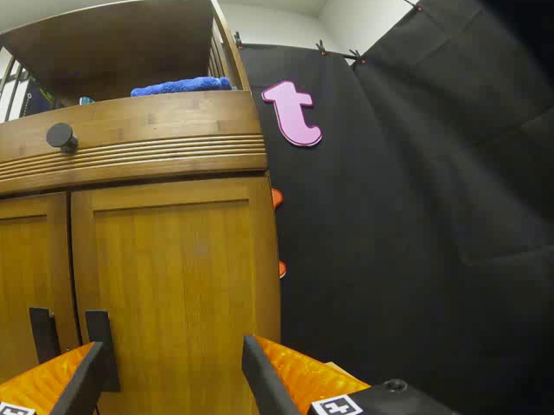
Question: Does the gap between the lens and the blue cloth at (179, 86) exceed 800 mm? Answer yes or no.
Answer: no

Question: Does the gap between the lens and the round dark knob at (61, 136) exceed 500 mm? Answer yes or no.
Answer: no

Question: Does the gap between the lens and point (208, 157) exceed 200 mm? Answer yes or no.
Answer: yes

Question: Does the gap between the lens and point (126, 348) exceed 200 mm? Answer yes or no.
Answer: yes

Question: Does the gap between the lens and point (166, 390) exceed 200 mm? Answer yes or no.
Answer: yes

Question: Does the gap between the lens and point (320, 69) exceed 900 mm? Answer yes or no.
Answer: yes

